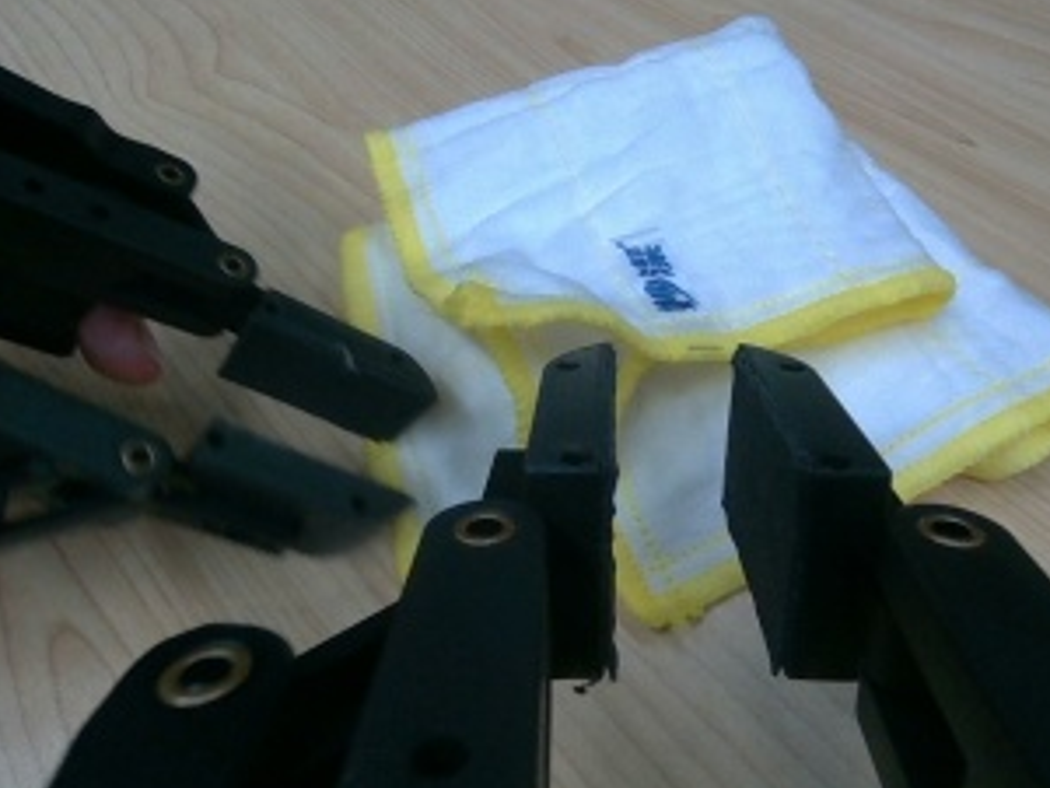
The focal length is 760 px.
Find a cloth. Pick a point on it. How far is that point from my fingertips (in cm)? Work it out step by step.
Where the fingertips would meet: at (657, 422), depth ≈ 11.2 cm
Cloth: at (642, 201), depth ≈ 18.5 cm
Forward = object depth - fingertip depth = 18.5 - 11.2 = 7.3 cm
Right of the fingertips ≈ 0.2 cm
Down from the fingertips ≈ -4.9 cm
Straight-line distance = sqrt(forward^2 + right^2 + down^2) = sqrt(7.3^2 + 0.2^2 + (-4.9)^2) = 8.8 cm
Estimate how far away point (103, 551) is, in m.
0.170
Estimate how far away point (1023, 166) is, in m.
0.244
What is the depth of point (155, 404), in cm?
19.3
